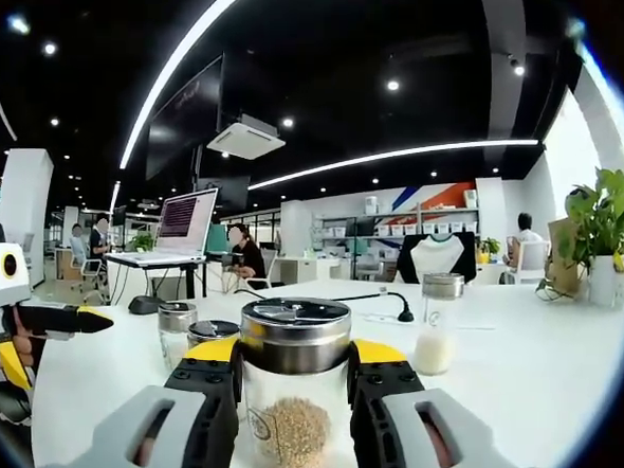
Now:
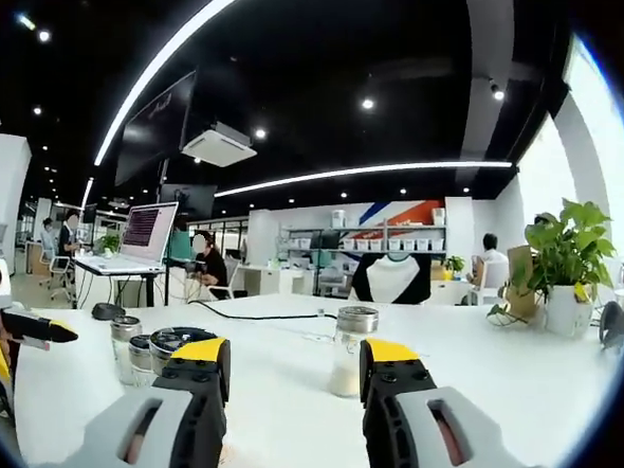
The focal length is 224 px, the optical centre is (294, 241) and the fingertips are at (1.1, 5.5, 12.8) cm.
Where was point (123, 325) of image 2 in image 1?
[174, 312]
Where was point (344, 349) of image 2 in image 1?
[426, 322]
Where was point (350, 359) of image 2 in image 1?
[435, 332]
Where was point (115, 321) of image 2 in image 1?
[165, 308]
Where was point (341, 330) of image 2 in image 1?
[428, 297]
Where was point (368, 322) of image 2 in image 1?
[456, 285]
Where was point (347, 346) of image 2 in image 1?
[430, 318]
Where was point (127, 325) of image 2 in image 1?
[180, 312]
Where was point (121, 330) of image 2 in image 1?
[171, 319]
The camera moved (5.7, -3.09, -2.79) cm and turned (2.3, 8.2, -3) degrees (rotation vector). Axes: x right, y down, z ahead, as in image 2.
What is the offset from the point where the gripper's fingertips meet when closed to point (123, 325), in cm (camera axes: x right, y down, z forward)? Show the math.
Match in image 1: (174, 312)
Lens distortion: too large to triangulate
Estimated depth: about 19.3 cm
Right of the camera: about -20.4 cm
Down from the camera: about 10.0 cm
From the fingertips = (right, down, depth) - fingertips = (-20.4, 10.0, 19.3) - (1.1, 5.5, 12.8) = (-21.5, 4.5, 6.5) cm
Is that point where the fingertips would close? no
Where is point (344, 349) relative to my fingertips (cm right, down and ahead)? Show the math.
Match in image 1: (426, 322)
Lens distortion: too large to triangulate
Estimated depth: about 24.9 cm
Right of the camera: about 6.1 cm
Down from the camera: about 13.5 cm
From the fingertips = (right, down, depth) - fingertips = (6.1, 13.5, 24.9) - (1.1, 5.5, 12.8) = (5.0, 8.0, 12.1) cm
Is that point where the fingertips would close? no
